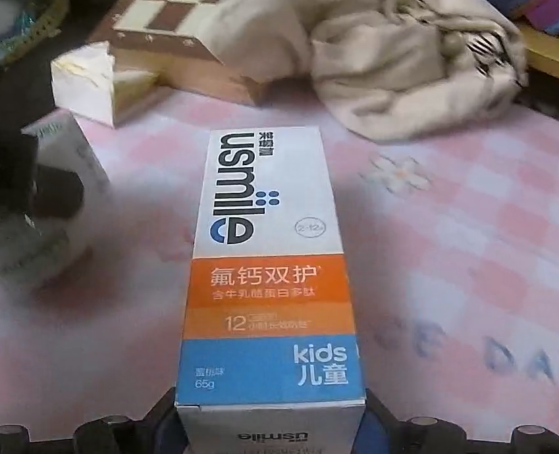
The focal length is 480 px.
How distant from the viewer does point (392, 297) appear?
0.207m

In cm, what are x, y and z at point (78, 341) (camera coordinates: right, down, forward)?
(-8.5, 4.7, 19.1)

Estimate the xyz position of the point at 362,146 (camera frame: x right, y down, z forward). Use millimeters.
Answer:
(51, -50, 297)

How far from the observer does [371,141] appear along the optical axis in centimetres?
30.2

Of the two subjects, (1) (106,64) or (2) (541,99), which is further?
(2) (541,99)

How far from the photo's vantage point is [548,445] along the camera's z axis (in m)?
0.077

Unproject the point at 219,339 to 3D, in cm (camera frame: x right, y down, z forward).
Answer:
(-1.6, 3.0, 12.8)

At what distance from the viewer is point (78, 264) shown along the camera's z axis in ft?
0.739

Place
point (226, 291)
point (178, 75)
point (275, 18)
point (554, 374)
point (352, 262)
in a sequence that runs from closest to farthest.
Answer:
point (226, 291), point (554, 374), point (352, 262), point (275, 18), point (178, 75)

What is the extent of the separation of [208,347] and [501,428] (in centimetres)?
11.5

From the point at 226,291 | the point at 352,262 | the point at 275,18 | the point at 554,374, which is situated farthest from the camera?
the point at 275,18

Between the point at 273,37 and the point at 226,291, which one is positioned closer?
the point at 226,291

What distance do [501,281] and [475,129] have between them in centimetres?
14.2

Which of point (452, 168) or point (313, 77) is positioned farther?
point (313, 77)

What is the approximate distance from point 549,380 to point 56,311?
0.705 ft

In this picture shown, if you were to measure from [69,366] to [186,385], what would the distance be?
3.52 inches

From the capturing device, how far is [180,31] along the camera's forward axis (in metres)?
0.323

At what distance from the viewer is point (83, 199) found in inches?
7.22

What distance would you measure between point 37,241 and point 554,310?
0.226m

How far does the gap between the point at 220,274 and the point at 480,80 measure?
25.1 cm

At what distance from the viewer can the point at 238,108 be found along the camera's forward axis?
336mm

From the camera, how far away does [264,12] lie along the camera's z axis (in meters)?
0.269

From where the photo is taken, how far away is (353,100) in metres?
0.317
